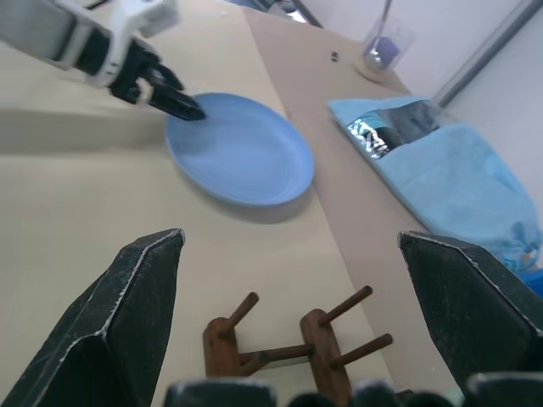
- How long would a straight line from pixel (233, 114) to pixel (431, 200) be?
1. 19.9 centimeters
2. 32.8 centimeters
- 2. 32.8 centimeters
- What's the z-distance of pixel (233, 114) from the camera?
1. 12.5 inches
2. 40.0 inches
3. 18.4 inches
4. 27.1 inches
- 3. 18.4 inches
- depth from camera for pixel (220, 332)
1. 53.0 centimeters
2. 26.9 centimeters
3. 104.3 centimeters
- 2. 26.9 centimeters
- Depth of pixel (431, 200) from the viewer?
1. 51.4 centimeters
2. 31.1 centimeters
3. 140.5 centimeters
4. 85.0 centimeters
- 1. 51.4 centimeters
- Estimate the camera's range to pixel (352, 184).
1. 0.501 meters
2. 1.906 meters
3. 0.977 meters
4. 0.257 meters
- 1. 0.501 meters
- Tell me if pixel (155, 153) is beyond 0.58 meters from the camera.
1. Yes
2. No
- 2. No
